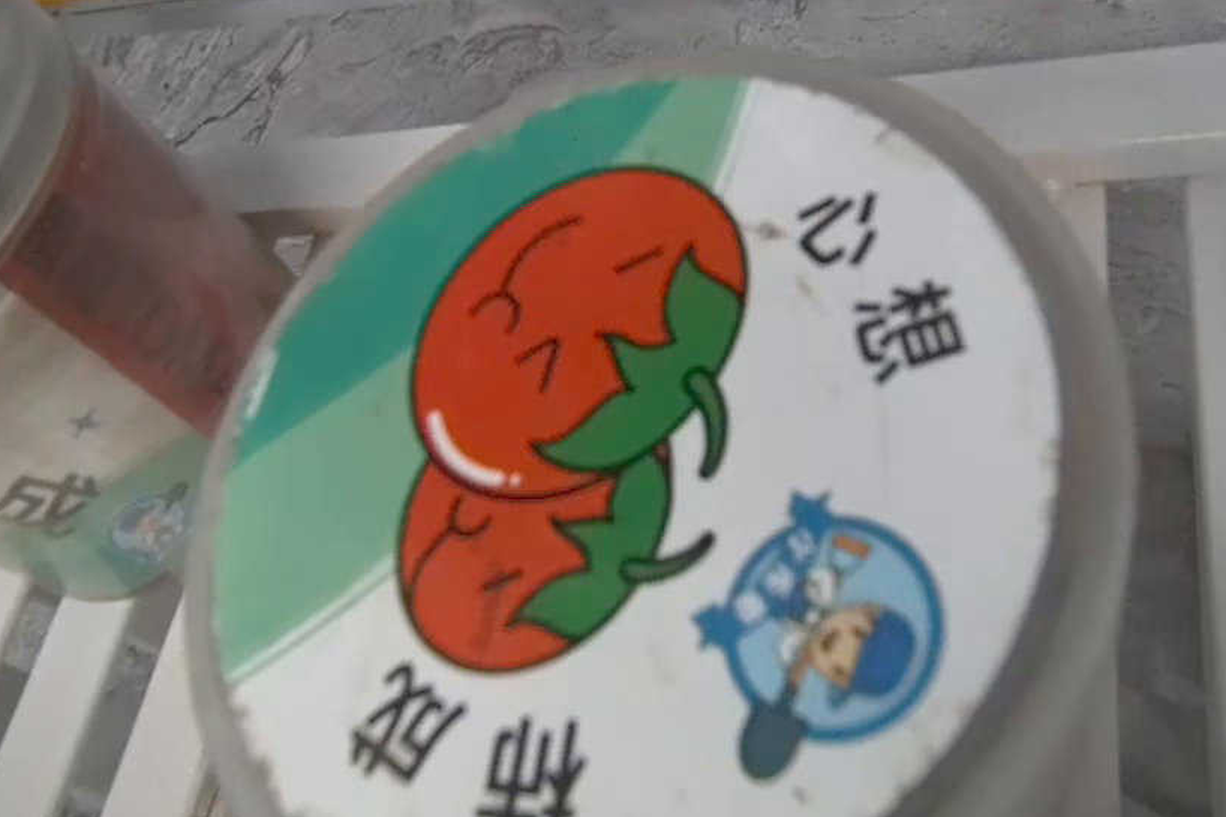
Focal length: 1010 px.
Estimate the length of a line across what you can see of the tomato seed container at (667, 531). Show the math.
Actual size ≈ 9.4 cm
Opposite edges: (209, 471), (1117, 611)
Apparent size = √((1117 - 209)² + (611 - 471)²) = 919 px
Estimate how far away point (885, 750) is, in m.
0.079
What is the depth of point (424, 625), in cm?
9.6
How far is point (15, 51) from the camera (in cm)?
15.0
